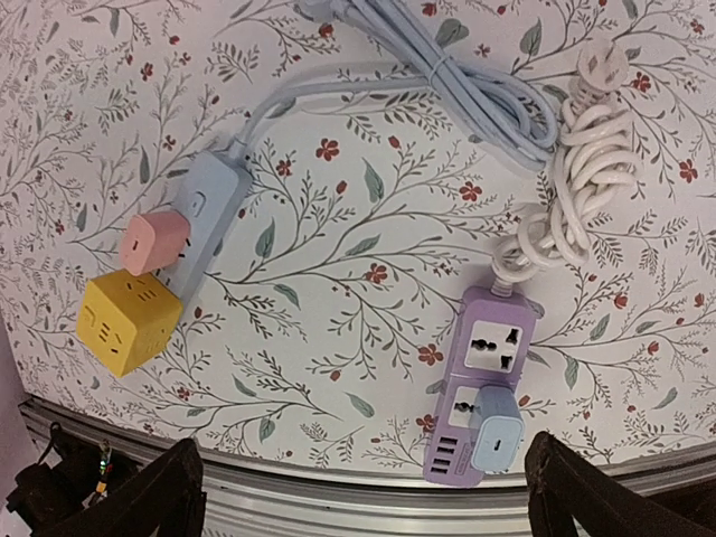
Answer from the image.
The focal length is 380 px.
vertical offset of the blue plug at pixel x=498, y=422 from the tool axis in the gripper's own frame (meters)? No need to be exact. Move 0.08 m down.
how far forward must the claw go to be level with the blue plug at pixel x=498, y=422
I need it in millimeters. 83 mm.
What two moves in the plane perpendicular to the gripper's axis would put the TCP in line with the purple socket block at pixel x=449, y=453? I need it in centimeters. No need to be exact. Move 7 cm right and 15 cm down.
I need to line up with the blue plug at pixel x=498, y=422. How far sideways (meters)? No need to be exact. Estimate: 0.08 m right.
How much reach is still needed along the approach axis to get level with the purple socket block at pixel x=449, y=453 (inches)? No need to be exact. 4 in forward.
